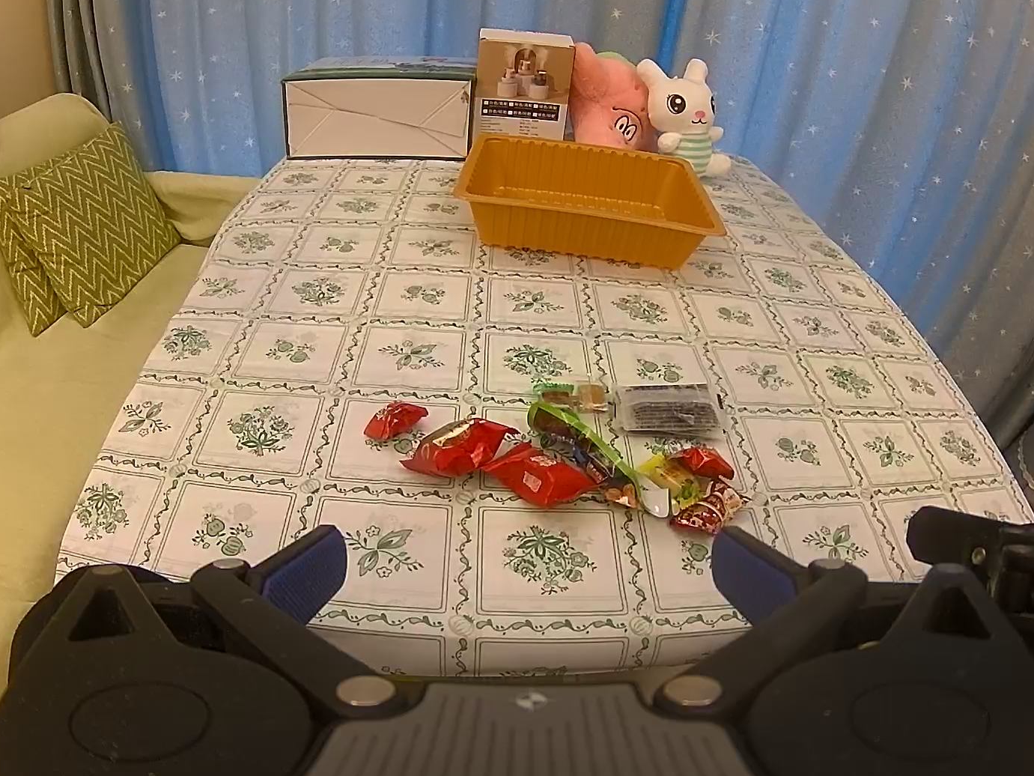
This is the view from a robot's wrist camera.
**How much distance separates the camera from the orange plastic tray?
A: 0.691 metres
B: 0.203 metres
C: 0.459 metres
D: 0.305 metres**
A

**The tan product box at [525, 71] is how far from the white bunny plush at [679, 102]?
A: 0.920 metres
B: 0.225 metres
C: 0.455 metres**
B

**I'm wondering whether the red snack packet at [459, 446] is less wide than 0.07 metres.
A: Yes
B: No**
A

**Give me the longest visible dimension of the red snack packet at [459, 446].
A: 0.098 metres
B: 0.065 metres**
B

